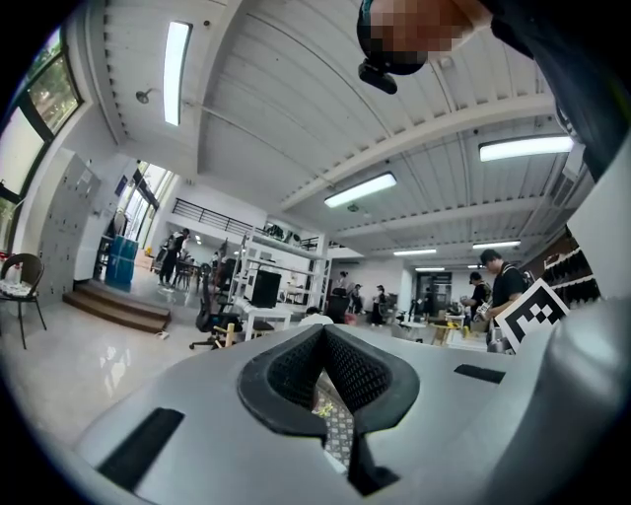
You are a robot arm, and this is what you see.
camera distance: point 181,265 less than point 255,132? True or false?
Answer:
false
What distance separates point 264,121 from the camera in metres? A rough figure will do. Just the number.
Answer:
1.3
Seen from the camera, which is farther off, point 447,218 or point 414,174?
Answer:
point 447,218
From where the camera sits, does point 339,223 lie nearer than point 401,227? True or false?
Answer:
false
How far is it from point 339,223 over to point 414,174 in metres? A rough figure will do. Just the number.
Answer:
2.2
